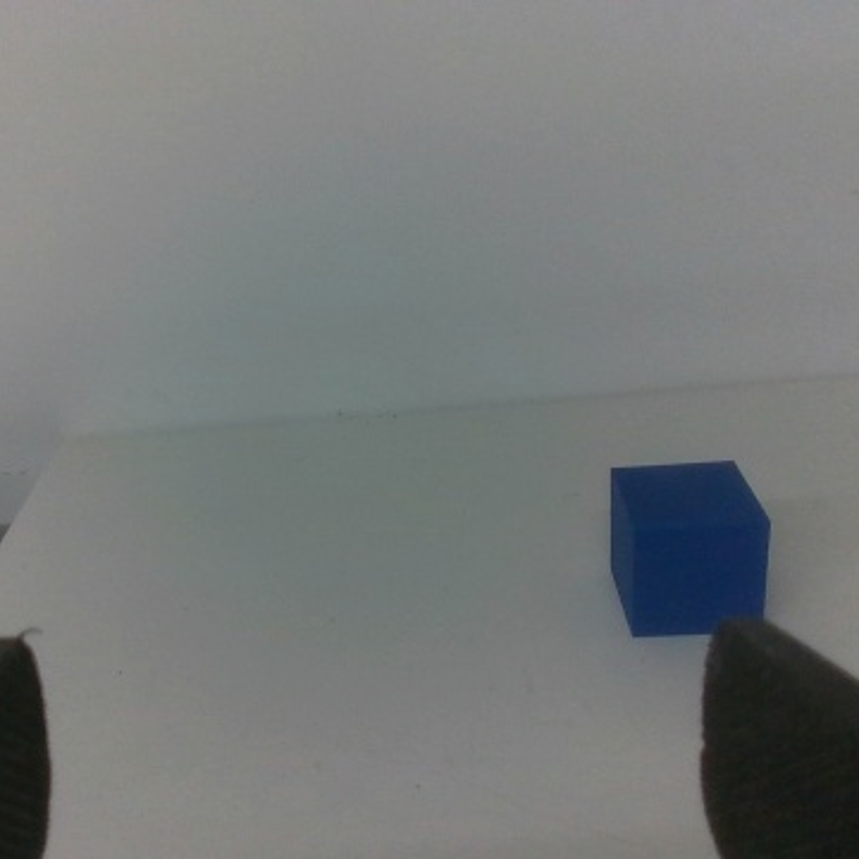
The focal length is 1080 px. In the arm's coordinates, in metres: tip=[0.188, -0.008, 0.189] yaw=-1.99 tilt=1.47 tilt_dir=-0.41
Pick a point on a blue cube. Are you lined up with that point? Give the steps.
Blue cube: at (686, 511)
Where the gripper would land if it went straight down: below the image
Offset right in the image ≈ 0.119 m
Offset up in the image ≈ 0.254 m
Image right, in the arm's axes = (cos(yaw), sin(yaw)) = (cos(-1.99), sin(-1.99)) = (-0.407, -0.913)
Image up, in the arm's axes = (-sin(yaw), cos(yaw)) = (0.913, -0.407)
Move = offset right × image right + offset up × image up = 0.119 × (-0.407, -0.913) + 0.254 × (0.913, -0.407) = (0.183, -0.212) m
Goal = tip + move = (0.188, -0.008) + (0.183, -0.212) = (0.371, -0.220) m
Length of the move = √(0.183² + (-0.212)²) = 0.280 m
Lined up (within 0.02 m)? 0.280 ≥ 0.02, so no
